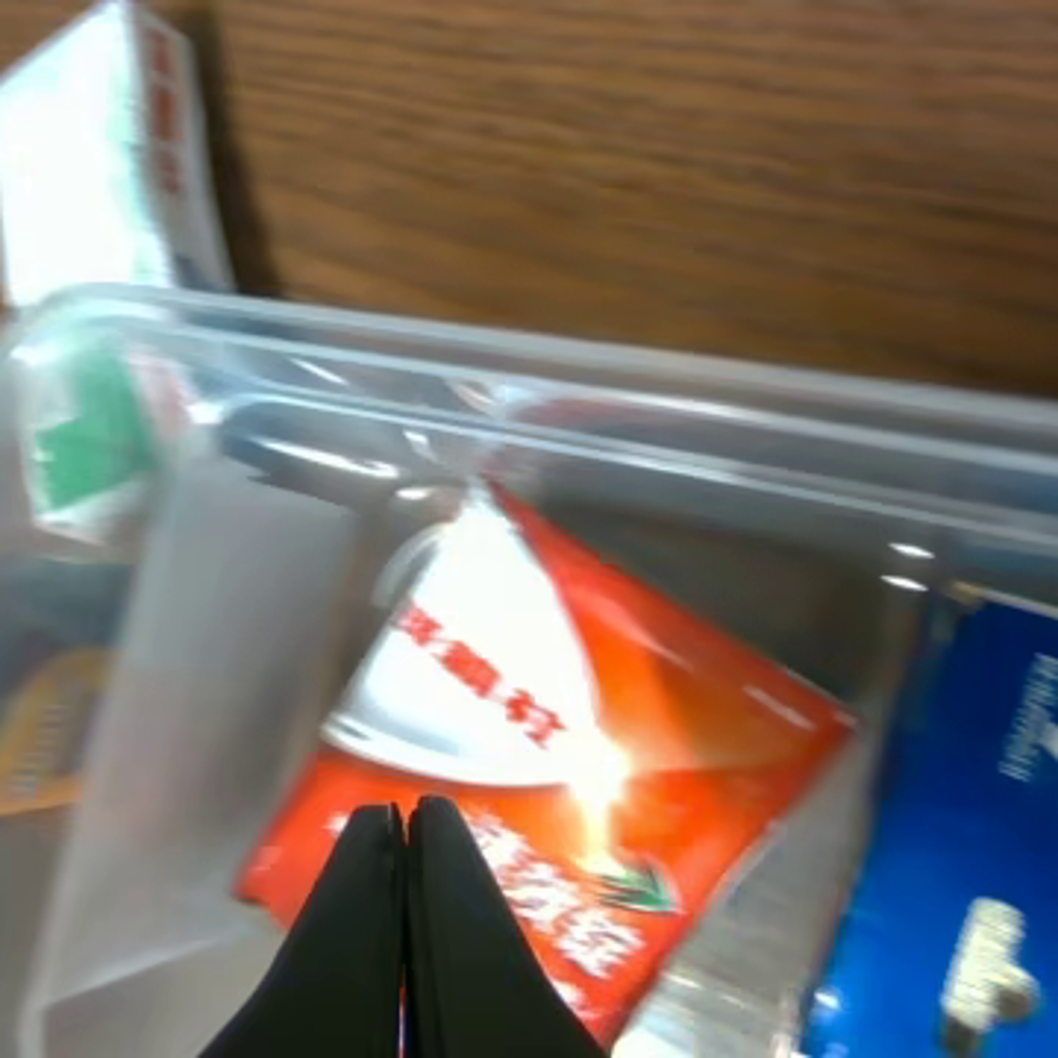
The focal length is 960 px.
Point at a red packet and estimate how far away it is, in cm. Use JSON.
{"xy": [559, 703], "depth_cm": 14.4}
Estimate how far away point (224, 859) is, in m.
0.180
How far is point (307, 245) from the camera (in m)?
0.223
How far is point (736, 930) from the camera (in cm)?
16.8
